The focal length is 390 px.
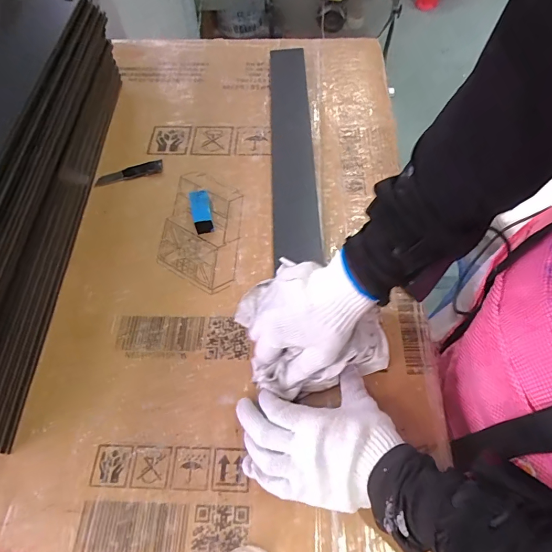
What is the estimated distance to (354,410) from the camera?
36.1cm

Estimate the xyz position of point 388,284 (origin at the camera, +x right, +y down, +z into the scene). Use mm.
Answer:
(99, 8, 344)

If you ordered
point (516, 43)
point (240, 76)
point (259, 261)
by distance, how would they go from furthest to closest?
point (240, 76)
point (259, 261)
point (516, 43)

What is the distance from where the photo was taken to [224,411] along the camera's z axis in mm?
407

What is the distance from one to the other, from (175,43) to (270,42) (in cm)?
18.4

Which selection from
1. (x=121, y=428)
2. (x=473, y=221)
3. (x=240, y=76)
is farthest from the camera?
(x=240, y=76)

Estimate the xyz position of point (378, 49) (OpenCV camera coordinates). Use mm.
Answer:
(196, -436, 745)

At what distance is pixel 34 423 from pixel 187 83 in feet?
1.93

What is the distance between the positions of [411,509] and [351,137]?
0.51 meters

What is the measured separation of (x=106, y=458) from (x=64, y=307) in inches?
7.42

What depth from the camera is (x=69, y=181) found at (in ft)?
1.75

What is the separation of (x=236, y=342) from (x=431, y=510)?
0.806 feet

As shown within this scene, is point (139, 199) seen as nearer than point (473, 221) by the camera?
No

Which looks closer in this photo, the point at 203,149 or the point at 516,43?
the point at 516,43

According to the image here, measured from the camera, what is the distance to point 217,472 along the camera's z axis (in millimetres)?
375

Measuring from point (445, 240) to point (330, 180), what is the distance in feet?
0.92

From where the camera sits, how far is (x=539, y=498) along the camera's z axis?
27.4 cm

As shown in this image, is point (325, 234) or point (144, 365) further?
point (325, 234)

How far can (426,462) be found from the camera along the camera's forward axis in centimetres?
30.9

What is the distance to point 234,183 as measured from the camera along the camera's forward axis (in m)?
0.57

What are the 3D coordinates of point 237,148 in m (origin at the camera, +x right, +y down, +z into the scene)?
(-0.061, -0.201, 0.611)

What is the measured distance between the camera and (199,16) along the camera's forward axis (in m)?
2.03

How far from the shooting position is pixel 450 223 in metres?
0.31
